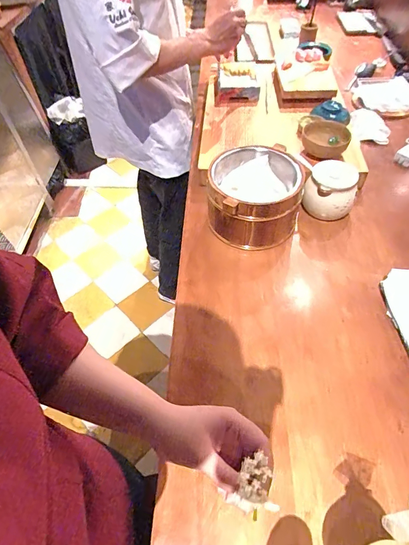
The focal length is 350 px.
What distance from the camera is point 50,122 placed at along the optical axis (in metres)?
2.152

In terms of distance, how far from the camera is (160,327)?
159.5 cm

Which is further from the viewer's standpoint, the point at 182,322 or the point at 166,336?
the point at 166,336

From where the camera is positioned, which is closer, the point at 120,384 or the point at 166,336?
the point at 120,384

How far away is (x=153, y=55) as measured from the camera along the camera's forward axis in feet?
2.580

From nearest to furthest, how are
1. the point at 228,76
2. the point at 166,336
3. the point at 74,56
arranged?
the point at 74,56, the point at 228,76, the point at 166,336

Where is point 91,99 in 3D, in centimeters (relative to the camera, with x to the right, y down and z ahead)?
(-34.0, -52.1, 104.4)

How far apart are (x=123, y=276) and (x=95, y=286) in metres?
0.173

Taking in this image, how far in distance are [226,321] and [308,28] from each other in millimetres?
1162

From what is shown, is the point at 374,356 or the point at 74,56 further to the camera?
the point at 74,56

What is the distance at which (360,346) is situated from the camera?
1.936ft

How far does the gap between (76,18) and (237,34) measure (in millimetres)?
389

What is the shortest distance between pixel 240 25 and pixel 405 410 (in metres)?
0.896

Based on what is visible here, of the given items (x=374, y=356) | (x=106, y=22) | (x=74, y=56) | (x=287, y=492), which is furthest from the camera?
(x=74, y=56)

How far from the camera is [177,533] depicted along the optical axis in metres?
0.446

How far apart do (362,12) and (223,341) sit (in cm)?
167.7

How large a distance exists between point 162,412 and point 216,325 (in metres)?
0.285

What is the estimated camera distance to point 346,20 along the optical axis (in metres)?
1.589

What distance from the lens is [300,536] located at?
0.441 metres

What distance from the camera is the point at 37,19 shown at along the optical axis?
6.501 ft

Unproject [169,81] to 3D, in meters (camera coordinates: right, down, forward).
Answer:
(-0.096, -0.531, 0.965)

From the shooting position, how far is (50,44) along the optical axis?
6.810 feet

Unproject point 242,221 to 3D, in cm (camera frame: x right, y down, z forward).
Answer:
(7.4, -9.9, 68.1)
